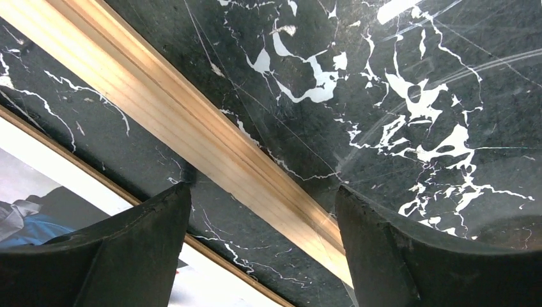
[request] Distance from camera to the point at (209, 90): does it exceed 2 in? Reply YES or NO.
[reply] YES.
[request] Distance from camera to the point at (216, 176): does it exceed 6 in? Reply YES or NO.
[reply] NO.
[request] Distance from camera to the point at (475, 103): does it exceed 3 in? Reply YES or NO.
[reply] YES.
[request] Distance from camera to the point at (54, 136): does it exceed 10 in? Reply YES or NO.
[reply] NO.
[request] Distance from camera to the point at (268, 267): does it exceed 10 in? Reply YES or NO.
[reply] NO.
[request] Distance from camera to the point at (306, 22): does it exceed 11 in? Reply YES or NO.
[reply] NO.
